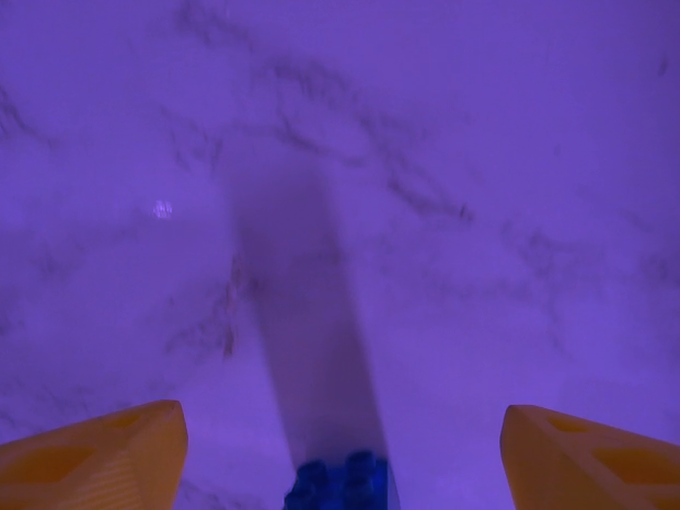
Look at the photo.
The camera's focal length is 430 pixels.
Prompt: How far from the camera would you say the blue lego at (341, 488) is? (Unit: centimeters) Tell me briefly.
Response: Its depth is about 11.9 cm.

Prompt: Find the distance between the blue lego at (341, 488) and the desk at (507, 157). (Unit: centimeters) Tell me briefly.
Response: Close to 11.2 cm.

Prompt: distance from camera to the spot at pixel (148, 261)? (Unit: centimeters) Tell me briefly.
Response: Looks like 15.1 cm.

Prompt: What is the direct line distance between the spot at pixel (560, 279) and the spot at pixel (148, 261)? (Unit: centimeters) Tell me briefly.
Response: Best guess: 13.8 cm.

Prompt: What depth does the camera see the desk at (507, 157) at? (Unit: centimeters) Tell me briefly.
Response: Close to 13.8 cm.

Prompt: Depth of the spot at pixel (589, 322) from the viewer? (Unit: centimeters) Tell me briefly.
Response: That's 13.4 cm.

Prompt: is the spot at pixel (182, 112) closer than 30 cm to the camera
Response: Yes

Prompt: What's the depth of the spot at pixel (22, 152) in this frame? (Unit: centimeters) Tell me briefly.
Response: It's 15.8 cm away.

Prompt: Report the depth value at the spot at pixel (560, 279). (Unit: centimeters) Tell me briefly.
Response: The spot at pixel (560, 279) sits about 13.5 cm away.

